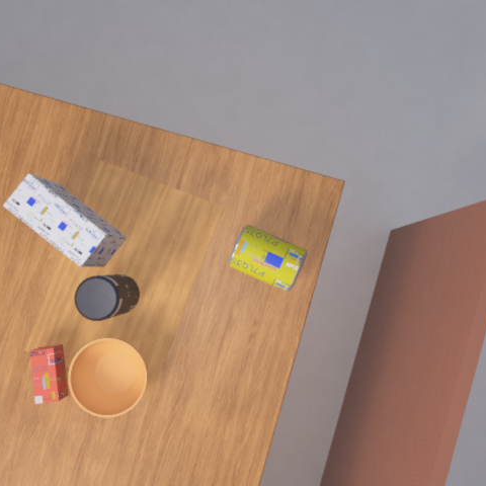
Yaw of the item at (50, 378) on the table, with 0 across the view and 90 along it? approximately 83 degrees
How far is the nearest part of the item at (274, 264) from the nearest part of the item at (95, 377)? approximately 0.198 meters
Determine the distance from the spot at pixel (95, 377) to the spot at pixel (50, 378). approximately 0.070 meters
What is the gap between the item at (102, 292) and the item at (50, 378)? approximately 0.093 meters
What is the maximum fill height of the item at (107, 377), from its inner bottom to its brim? approximately 0.041 meters
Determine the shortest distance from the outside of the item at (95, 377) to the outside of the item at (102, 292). approximately 0.035 meters
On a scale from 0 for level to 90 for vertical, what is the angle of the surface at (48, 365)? approximately 0 degrees
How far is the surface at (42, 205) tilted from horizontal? approximately 0 degrees
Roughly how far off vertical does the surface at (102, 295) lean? approximately 90 degrees
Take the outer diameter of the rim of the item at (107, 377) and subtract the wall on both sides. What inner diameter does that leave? approximately 0.117 meters
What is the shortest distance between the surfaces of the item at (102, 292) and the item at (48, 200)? approximately 0.020 meters
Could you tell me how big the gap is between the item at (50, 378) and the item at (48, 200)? approximately 0.145 meters
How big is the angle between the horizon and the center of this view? approximately 85 degrees
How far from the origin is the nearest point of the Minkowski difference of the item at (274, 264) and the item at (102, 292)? approximately 0.158 meters
